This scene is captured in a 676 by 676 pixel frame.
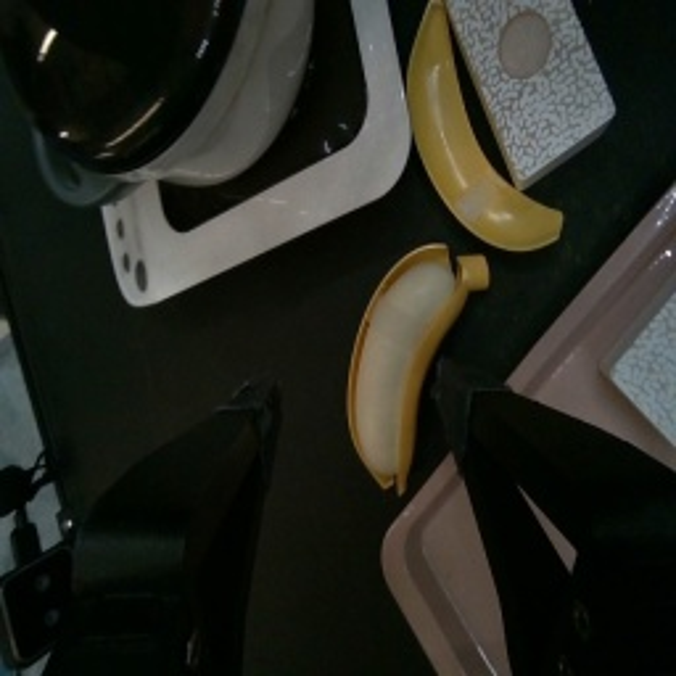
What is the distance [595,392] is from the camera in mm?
171

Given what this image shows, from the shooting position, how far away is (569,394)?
0.572 ft

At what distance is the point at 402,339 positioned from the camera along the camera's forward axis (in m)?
0.185

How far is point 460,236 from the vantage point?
188 mm

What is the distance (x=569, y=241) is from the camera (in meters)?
0.173

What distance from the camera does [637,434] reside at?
0.165m

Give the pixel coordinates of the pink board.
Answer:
(458, 561)

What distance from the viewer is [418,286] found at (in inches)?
7.24
